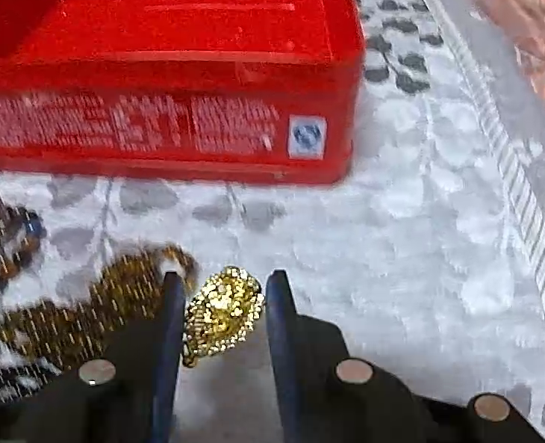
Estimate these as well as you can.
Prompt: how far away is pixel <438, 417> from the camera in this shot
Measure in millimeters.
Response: 72 mm

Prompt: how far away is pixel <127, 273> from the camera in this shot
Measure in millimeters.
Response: 162 mm

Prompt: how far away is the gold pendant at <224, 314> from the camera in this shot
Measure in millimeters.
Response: 116 mm

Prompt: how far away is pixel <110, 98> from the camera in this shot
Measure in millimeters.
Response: 174 mm

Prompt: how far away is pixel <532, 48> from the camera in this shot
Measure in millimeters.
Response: 631 mm

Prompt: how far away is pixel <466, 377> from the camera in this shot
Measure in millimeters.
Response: 151 mm

